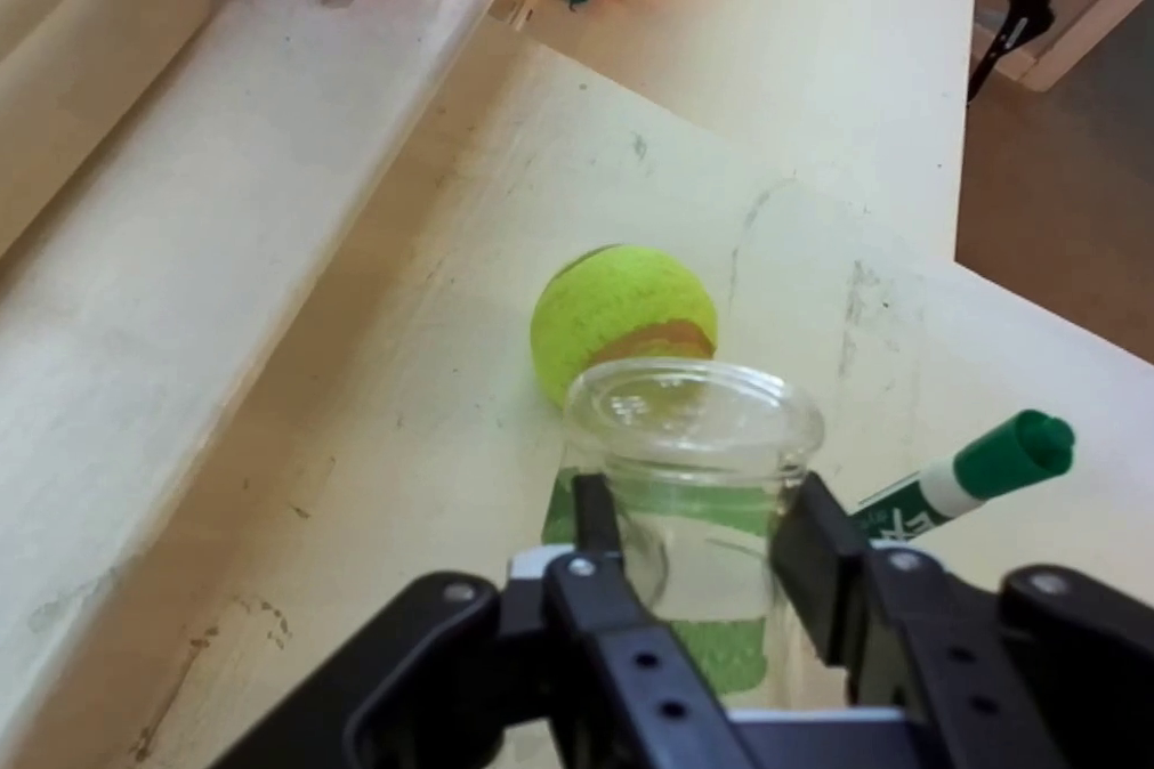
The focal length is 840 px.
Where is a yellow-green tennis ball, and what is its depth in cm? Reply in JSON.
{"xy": [626, 306], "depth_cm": 25.9}
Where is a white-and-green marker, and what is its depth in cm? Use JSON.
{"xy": [1022, 454], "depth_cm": 20.8}
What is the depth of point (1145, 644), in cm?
10.5
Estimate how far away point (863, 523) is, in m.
0.26
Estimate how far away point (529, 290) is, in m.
0.33
